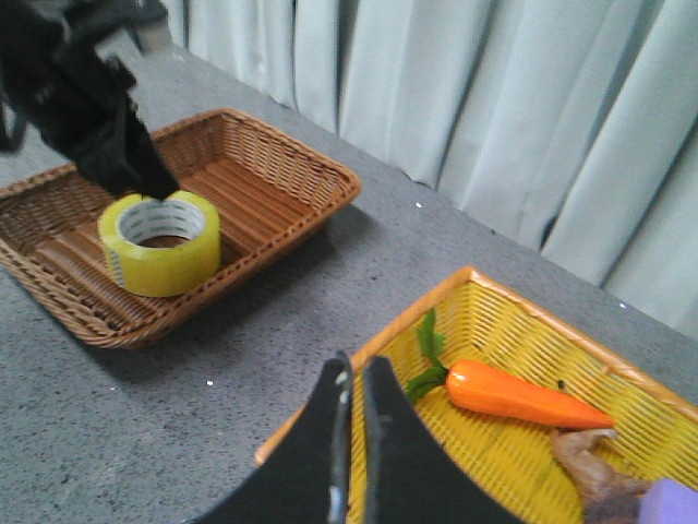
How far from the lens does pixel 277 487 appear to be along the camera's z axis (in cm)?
6.9

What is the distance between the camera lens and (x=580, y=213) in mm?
593

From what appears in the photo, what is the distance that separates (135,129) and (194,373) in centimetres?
22.1

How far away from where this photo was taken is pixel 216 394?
460 millimetres

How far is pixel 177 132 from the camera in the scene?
2.114 feet

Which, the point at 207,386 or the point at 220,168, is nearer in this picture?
the point at 207,386

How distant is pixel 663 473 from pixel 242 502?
0.480 metres

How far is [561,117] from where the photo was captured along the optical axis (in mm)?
551

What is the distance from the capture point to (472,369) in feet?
1.499

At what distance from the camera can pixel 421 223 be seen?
67.9 centimetres

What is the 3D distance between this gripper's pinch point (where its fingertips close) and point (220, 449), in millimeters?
349

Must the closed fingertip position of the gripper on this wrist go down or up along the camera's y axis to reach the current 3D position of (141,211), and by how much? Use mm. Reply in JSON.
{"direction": "up", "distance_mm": 71}

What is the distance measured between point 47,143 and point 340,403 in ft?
1.078

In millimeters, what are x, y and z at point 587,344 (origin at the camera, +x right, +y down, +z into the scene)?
(204, 81, 468)

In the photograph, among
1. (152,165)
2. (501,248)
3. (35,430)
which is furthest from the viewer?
(501,248)

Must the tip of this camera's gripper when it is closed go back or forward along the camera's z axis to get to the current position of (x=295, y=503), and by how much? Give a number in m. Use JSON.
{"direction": "back", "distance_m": 0.052}

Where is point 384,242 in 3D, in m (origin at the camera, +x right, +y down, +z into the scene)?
(0.037, -0.009, 0.640)

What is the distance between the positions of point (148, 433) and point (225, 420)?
0.059 m

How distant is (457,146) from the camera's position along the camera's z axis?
2.269 ft

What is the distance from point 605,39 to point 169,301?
0.475 m

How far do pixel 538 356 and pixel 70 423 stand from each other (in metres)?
0.399

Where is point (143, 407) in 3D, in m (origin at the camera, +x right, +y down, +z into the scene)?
(-0.173, 0.129, 0.443)

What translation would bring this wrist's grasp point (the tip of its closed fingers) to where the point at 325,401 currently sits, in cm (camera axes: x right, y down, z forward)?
(-0.5, -0.6, -2.6)

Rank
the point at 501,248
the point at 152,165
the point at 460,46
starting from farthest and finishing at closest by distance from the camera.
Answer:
the point at 501,248 → the point at 460,46 → the point at 152,165

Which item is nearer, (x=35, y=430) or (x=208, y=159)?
(x=35, y=430)

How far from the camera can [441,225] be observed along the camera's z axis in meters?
0.680

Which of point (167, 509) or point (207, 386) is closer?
point (167, 509)
